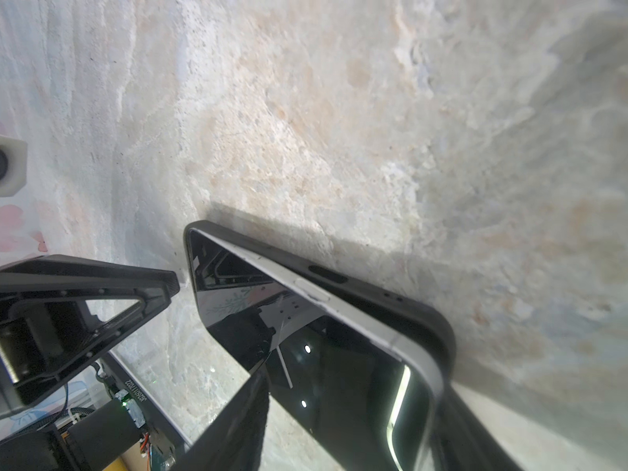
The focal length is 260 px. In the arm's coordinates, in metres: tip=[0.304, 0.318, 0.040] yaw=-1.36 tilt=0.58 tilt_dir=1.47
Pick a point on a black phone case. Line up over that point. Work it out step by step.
Black phone case: pixel (396, 301)
Where the gripper would land: (374, 344)
Error right in the image ≈ 0.011 m
Error up in the image ≈ 0.026 m
Image right, in the arm's axes = (cos(yaw), sin(yaw)) = (cos(-1.36), sin(-1.36)) = (0.209, -0.978)
Image up, in the arm's axes = (-sin(yaw), cos(yaw)) = (0.978, 0.209)
Move = error right × image right + error up × image up = 0.011 × (0.209, -0.978) + 0.026 × (0.978, 0.209) = (0.028, -0.005) m
Target = tip + move = (0.304, 0.318) + (0.028, -0.005) = (0.332, 0.313) m
Distance to move = √(0.028² + (-0.005)²) = 0.028 m
Lined up before the move (within 0.02 m)? 0.028 ≥ 0.02, so no
